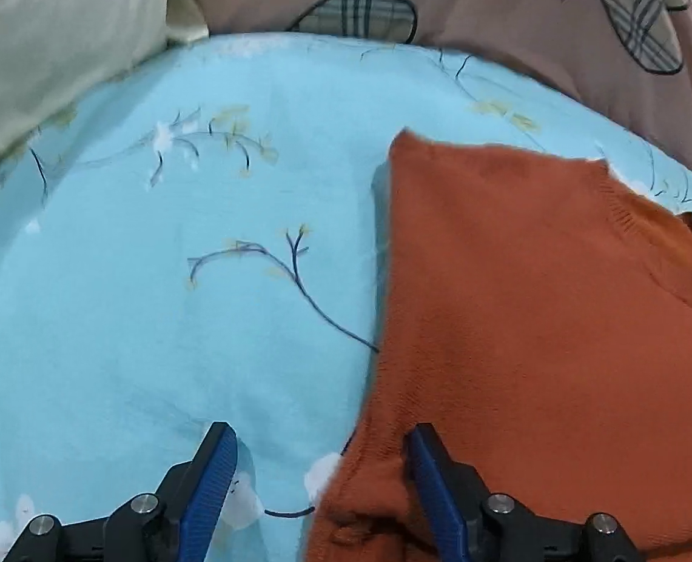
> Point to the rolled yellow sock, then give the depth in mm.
not in this picture
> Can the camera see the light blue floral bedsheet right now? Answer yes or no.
yes
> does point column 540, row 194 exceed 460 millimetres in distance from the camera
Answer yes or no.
no
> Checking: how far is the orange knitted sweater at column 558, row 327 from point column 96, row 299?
208 millimetres
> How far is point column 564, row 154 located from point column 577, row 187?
61 millimetres
